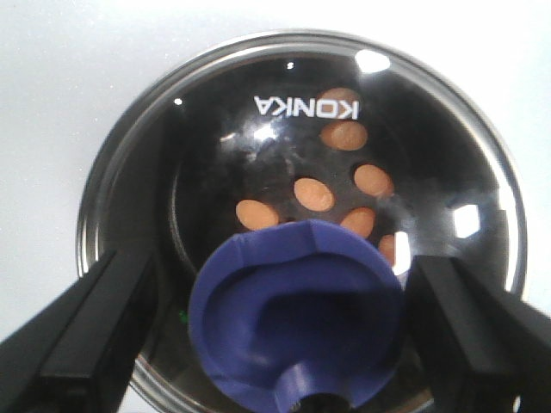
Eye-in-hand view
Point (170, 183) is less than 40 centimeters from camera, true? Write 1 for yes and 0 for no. 1
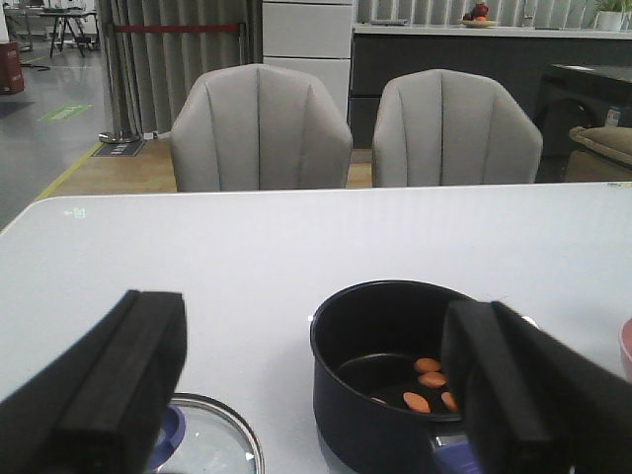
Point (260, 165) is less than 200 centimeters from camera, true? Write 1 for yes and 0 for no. 1
